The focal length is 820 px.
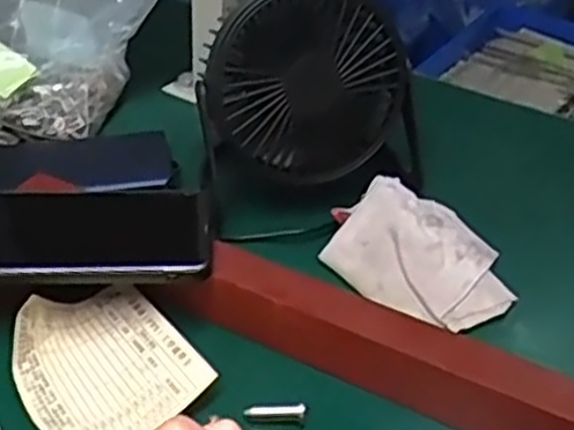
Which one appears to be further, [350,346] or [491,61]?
[491,61]

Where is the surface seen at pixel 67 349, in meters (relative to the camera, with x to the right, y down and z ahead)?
(-0.119, 0.073, 0.444)

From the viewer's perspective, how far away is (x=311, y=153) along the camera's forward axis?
1.722ft

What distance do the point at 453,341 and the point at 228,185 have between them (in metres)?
0.189

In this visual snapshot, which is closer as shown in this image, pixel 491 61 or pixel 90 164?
pixel 90 164

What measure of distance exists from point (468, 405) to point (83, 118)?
0.352 m

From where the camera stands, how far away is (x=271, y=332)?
0.440 metres

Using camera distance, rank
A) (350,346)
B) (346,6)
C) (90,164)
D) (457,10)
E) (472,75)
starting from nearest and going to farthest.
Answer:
(350,346) → (346,6) → (90,164) → (472,75) → (457,10)

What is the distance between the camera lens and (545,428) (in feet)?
1.229

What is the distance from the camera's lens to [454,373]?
15.22 inches

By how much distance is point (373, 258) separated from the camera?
1.629 ft

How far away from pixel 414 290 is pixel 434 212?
5.5 cm

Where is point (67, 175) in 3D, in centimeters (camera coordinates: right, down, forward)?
(-15.9, -2.9, 59.1)

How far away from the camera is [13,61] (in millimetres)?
594

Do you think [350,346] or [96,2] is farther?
[96,2]

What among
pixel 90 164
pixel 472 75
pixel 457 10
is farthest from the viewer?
pixel 457 10

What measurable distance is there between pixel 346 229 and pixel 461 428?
154 millimetres

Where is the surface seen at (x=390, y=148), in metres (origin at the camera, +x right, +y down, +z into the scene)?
(0.072, -0.046, 0.577)

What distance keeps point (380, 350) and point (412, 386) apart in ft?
0.077

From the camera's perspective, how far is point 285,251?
0.517m

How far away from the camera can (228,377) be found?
41.7 centimetres

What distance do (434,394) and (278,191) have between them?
189 millimetres

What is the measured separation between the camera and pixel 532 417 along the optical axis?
1.228ft
